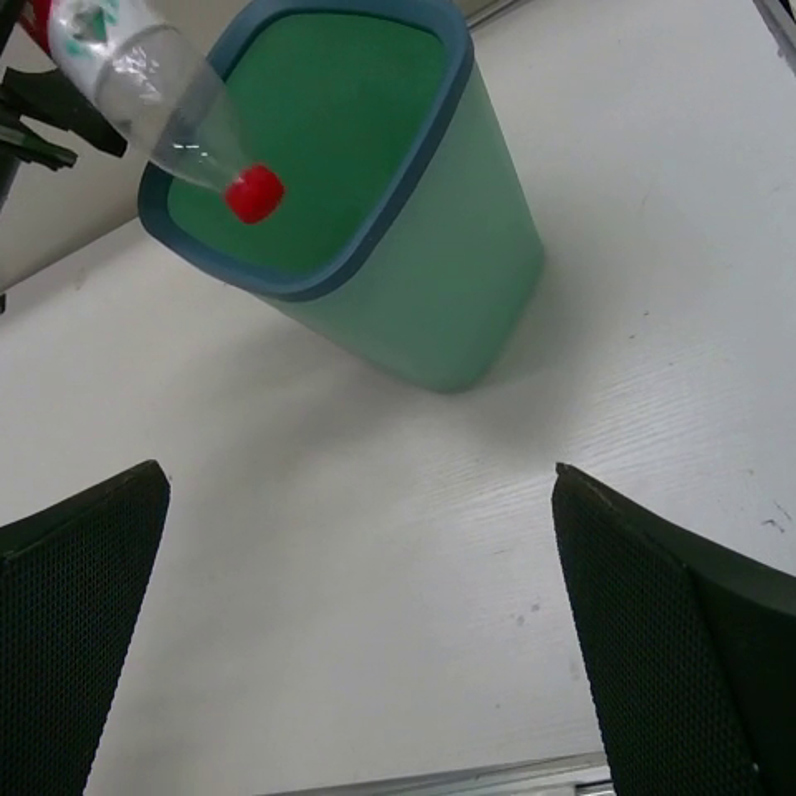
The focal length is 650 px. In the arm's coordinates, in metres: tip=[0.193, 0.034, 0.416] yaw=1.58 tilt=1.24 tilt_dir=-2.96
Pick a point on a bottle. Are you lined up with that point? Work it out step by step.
Bottle: at (151, 92)
Where the gripper would land, going straight down: (614, 575)
Gap right in the image ≈ -0.162 m
Gap up in the image ≈ 0.232 m
Image right, in the arm's axes = (cos(yaw), sin(yaw)) = (cos(1.58), sin(1.58)) = (-0.009, 1.000)
Image up, in the arm's axes = (-sin(yaw), cos(yaw)) = (-1.000, -0.009)
Move = gap right * image right + gap up * image up = -0.162 * (-0.009, 1.000) + 0.232 * (-1.000, -0.009) = (-0.231, -0.164) m
Goal = tip + move = (0.193, 0.034) + (-0.231, -0.164) = (-0.038, -0.130) m
Length of the move = sqrt((-0.231)^2 + (-0.164)^2) = 0.283 m
Lined up (within 0.02 m)? 0.283 >= 0.02, so no
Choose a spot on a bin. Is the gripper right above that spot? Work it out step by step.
Bin: at (468, 264)
Where the gripper would land, going straight down: (614, 575)
Gap right in the image ≈ -0.059 m
Gap up in the image ≈ 0.207 m
Image right, in the arm's axes = (cos(yaw), sin(yaw)) = (cos(1.58), sin(1.58)) = (-0.009, 1.000)
Image up, in the arm's axes = (-sin(yaw), cos(yaw)) = (-1.000, -0.009)
Move = gap right * image right + gap up * image up = -0.059 * (-0.009, 1.000) + 0.207 * (-1.000, -0.009) = (-0.206, -0.061) m
Goal = tip + move = (0.193, 0.034) + (-0.206, -0.061) = (-0.013, -0.027) m
Length of the move = sqrt((-0.206)^2 + (-0.061)^2) = 0.215 m
Lined up (within 0.02 m)? 0.215 >= 0.02, so no
